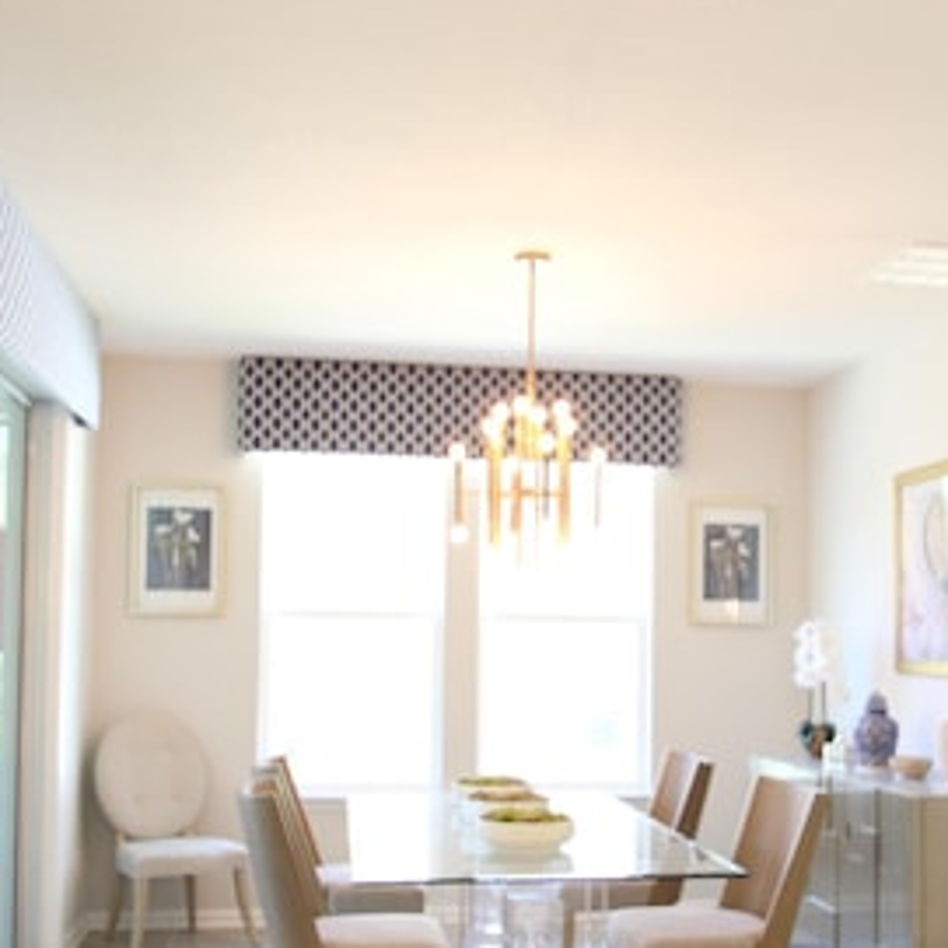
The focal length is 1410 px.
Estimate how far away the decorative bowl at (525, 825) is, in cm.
411.1
